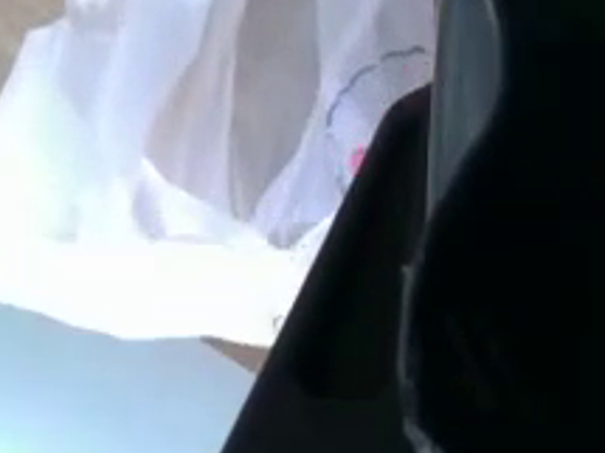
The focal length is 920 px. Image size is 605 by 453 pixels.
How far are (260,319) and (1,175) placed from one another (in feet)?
0.418

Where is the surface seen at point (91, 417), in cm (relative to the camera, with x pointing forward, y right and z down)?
(145.2, -28.9, 27.2)

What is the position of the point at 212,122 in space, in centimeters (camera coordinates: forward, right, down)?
(41.5, -3.6, -4.6)

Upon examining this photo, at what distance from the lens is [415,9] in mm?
366

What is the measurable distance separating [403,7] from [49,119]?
147 millimetres

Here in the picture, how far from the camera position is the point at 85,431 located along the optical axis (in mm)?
1460

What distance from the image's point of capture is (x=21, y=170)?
15.14 inches

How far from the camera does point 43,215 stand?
0.379 metres

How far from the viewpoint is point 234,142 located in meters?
0.421

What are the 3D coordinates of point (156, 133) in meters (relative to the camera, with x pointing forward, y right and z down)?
(0.407, -0.058, -0.040)

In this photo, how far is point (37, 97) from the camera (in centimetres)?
39.4

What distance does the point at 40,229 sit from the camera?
1.222 ft

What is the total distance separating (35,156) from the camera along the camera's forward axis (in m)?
0.388

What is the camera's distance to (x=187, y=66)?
40.1 centimetres
